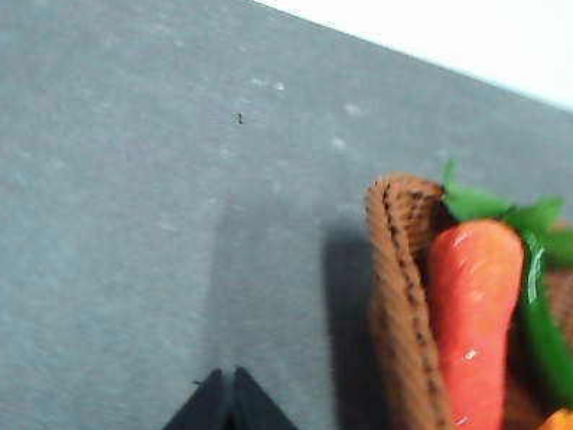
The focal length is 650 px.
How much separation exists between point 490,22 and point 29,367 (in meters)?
0.639

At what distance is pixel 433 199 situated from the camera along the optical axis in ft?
1.106

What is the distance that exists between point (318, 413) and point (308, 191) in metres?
0.179

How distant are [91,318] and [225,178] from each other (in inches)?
5.97

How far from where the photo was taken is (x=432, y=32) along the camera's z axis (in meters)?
0.736

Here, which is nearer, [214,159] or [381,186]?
[381,186]

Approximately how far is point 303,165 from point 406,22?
13.65 inches

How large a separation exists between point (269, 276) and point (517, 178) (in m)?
0.310

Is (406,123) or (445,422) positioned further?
(406,123)

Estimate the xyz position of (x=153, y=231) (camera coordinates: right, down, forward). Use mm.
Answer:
(-69, 9, 336)

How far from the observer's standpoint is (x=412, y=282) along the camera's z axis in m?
0.264

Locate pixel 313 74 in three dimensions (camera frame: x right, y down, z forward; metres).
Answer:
(0.024, -0.127, 0.600)

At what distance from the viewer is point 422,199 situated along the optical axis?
0.337 metres

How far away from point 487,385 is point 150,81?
0.318 metres

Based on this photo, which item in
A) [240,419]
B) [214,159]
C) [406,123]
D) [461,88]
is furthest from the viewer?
[461,88]

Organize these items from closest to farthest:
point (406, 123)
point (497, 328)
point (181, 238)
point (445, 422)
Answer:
point (445, 422), point (497, 328), point (181, 238), point (406, 123)

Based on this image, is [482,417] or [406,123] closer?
[482,417]

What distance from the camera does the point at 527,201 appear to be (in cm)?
53.9

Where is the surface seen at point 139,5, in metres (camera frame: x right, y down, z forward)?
(-0.132, -0.189, 0.586)

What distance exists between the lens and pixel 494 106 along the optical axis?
705 millimetres

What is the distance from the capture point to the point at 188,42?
0.557 m

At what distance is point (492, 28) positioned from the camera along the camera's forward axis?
2.415ft

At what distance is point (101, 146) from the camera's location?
381 millimetres
